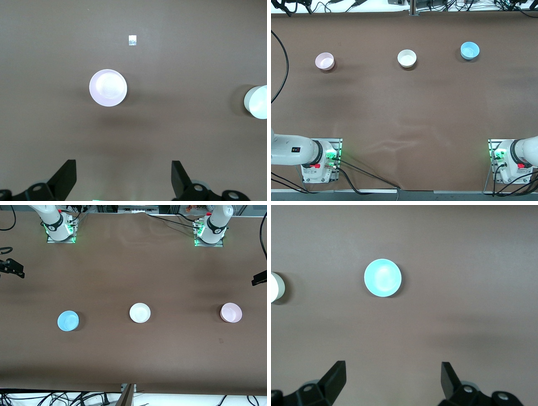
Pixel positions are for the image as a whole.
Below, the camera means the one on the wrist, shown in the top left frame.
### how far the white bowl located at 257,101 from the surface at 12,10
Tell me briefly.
Close to 85.0 centimeters.

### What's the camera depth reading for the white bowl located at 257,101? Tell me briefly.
Maybe 55.1 centimeters.

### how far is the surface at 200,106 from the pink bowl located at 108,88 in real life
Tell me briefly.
About 33.4 centimeters, straight-line.

